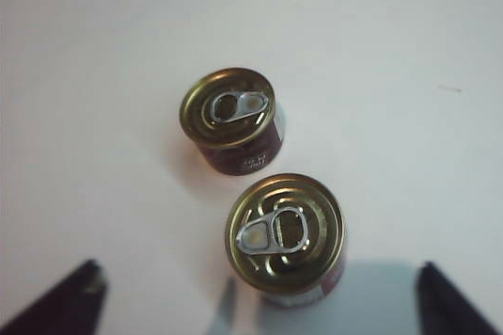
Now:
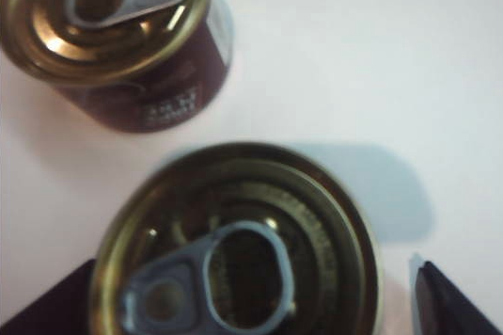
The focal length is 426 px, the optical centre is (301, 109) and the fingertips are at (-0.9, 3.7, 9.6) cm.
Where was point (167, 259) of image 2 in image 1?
[256, 221]
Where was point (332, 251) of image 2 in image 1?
[325, 220]
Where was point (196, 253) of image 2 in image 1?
[268, 219]
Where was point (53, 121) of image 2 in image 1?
[192, 169]
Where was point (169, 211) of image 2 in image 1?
[257, 202]
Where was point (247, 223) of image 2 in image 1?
[290, 208]
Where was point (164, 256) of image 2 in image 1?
[254, 220]
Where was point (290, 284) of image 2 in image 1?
[307, 232]
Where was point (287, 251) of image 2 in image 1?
[306, 220]
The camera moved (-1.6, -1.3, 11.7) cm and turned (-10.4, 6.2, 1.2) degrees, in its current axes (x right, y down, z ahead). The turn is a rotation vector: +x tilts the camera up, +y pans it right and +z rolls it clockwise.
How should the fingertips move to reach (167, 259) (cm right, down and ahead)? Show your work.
Match in image 1: (256, 221)
Lens distortion: small
Without the rotation = (256, 221) rotated by (10.4, -6.2, -1.2) degrees = (212, 144)
Disparity in y = 144 − 259 = -115 px
Pixels from centre = 144 − 109 = 35 px
Depth = (focal length × move down − pixels from centre × move ahead) ÷ disparity = (426 × (-1.3) − 35 × 11.7) ÷ (-115) = (-553.8 − 409.5) ÷ (-115) = -963.3 ÷ (-115) = 8.4 cm
Right of the camera = (x − centre x) × depth ÷ focal length = (167 − 301) × 8.4 ÷ 426 = -2.6 cm
Down from the camera = (y − centre y) × depth ÷ focal length = (259 − 109) × 8.4 ÷ 426 = 3.0 cm
From the fingertips = (right, down, depth) − fingertips = (-2.6, 3.0, 8.4) − (-0.9, 3.7, 9.6) = (-1.7, -0.7, -1.2) cm
If I closed now, would that point be between the fingertips? maybe
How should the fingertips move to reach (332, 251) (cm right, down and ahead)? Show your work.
Match in image 1: (325, 220)
Lens distortion: small
Without the rotation = (325, 220) rotated by (10.4, -6.2, -1.2) degrees = (280, 140)
Disparity in y = 140 − 251 = -111 px
Pixels from centre = 140 − 109 = 31 px
Depth = (focal length × move down − pixels from centre × move ahead) ÷ disparity = (426 × (-1.3) − 31 × 11.7) ÷ (-111) = (-553.8 − 362.7) ÷ (-111) = -916.5 ÷ (-111) = 8.3 cm
Right of the camera = (x − centre x) × depth ÷ focal length = (332 − 301) × 8.3 ÷ 426 = 0.6 cm
Down from the camera = (y − centre y) × depth ÷ focal length = (251 − 109) × 8.3 ÷ 426 = 2.8 cm
From the fingertips = (right, down, depth) − fingertips = (0.6, 2.8, 8.3) − (-0.9, 3.7, 9.6) = (1.5, -0.9, -1.3) cm
If I closed now, would that point be between the fingertips? maybe
